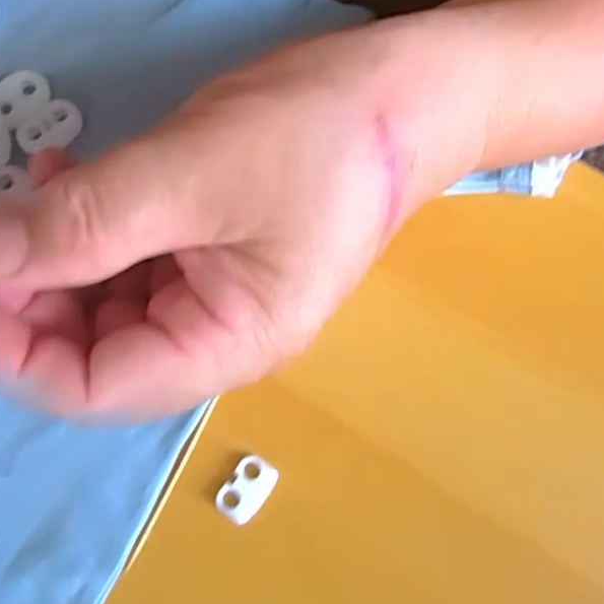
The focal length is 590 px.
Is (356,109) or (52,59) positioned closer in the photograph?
(356,109)

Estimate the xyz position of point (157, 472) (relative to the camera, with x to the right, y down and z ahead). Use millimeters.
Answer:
(-42, 50, 170)

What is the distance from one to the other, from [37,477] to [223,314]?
0.303 feet

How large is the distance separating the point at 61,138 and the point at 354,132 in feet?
0.38

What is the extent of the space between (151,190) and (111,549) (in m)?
0.11

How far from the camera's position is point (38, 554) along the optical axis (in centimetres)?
16.4

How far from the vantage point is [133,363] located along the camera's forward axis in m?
0.12

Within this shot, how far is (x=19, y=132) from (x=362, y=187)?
129mm

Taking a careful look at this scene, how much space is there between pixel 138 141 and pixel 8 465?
11.1 cm

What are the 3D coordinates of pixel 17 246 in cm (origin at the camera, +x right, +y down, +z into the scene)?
(-6.0, -1.2, 12.3)

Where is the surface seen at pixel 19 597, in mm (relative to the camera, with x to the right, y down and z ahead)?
(-80, 84, 161)

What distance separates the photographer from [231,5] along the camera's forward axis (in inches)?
8.19

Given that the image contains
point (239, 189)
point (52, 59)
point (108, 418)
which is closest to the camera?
point (239, 189)

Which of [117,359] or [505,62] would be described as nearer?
[117,359]

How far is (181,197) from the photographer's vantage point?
119 mm

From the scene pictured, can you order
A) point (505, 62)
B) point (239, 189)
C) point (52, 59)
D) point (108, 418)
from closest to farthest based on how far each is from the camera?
point (239, 189) → point (505, 62) → point (108, 418) → point (52, 59)

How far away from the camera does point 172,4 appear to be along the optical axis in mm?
205

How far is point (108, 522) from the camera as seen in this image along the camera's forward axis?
0.546ft

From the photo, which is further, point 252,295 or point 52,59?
point 52,59

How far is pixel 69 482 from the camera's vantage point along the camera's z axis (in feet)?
0.56

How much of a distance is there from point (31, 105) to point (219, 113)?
0.11 meters

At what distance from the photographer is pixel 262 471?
0.572 feet

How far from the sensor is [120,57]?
0.20 metres
